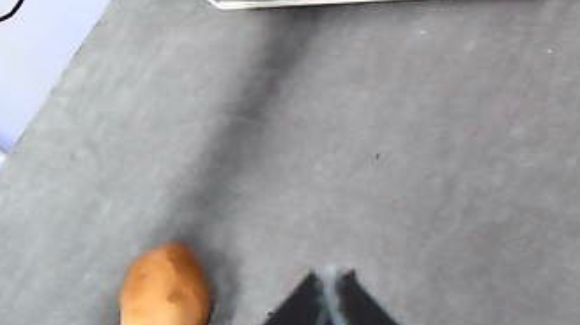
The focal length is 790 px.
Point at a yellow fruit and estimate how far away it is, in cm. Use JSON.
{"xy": [167, 299], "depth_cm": 56.1}
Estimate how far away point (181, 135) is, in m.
0.755
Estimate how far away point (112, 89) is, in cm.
88.7
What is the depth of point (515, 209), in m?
0.488
